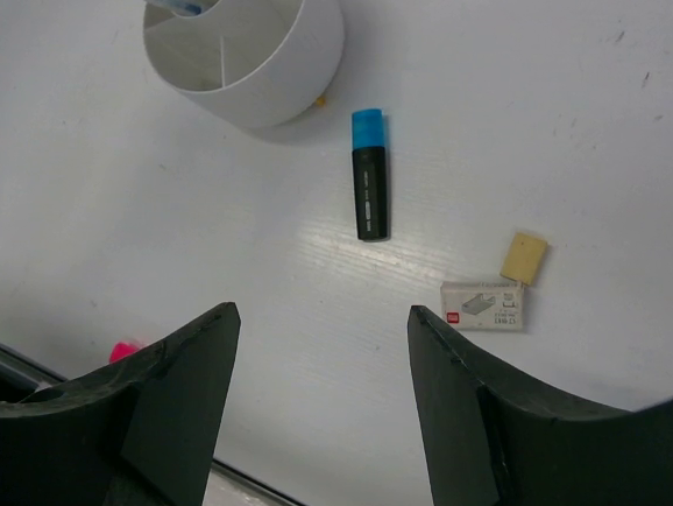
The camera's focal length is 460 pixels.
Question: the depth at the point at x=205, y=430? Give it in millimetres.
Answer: about 114 mm

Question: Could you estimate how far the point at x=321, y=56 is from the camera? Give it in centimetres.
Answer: about 35 cm

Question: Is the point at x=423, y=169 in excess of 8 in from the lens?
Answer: yes

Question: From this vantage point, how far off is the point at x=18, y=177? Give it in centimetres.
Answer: about 55 cm

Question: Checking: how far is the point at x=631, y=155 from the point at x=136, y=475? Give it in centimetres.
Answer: about 34 cm

